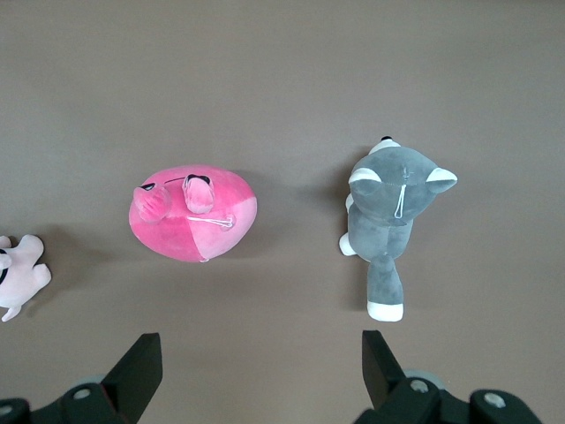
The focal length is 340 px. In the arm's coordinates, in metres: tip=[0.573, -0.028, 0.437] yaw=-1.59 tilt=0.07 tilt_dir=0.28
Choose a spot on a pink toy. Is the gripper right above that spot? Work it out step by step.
Pink toy: at (195, 225)
Spot straight below the gripper: (281, 234)
Offset right in the image ≈ -0.110 m
Offset up in the image ≈ 0.030 m
Image right, in the arm's axes = (cos(yaw), sin(yaw)) = (cos(-1.59), sin(-1.59)) = (-0.019, -1.000)
Image up, in the arm's axes = (-sin(yaw), cos(yaw)) = (1.000, -0.019)
Move = offset right · image right + offset up · image up = -0.110 · (-0.019, -1.000) + 0.030 · (1.000, -0.019) = (0.032, 0.109) m
New position = tip + move = (0.573, -0.028) + (0.032, 0.109) = (0.605, 0.081) m
Distance to move = √(0.032² + 0.109²) = 0.114 m
Lined up (within 0.02 m)? 0.114 ≥ 0.02, so no
